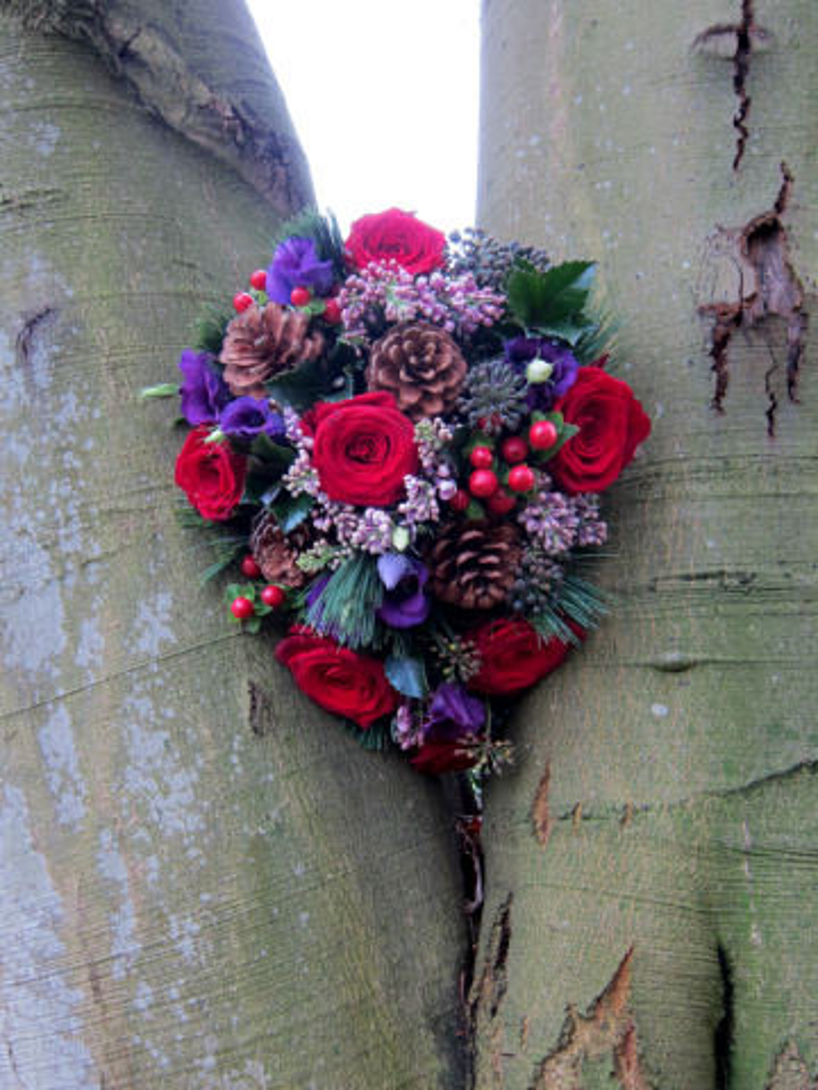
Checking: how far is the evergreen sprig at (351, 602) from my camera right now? 56.6 centimetres.
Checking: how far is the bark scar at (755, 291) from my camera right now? 60.6 centimetres.
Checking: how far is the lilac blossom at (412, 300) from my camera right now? 58.7 centimetres.
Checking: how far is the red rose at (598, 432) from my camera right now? 58.1 centimetres.
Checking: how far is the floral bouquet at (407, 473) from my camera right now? 57.0 centimetres.
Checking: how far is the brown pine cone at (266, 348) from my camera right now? 60.4 centimetres.
